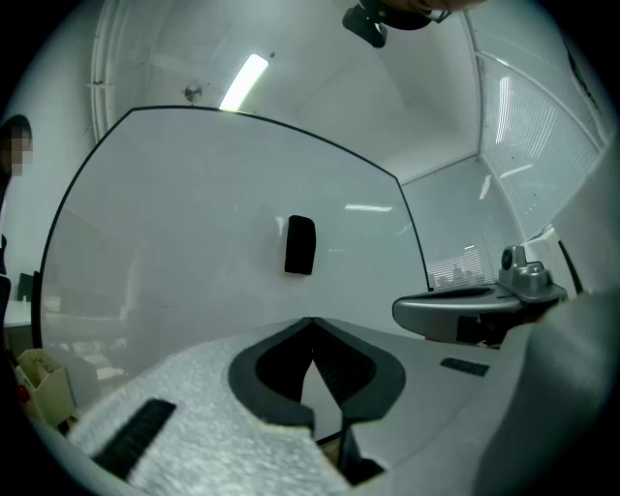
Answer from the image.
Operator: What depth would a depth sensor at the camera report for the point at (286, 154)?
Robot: roughly 0.357m
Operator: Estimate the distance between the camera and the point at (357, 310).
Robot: roughly 0.310m
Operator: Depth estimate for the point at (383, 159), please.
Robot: roughly 1.839m
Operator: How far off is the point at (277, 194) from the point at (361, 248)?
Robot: roughly 0.249m
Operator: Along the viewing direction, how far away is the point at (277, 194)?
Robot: roughly 0.305m
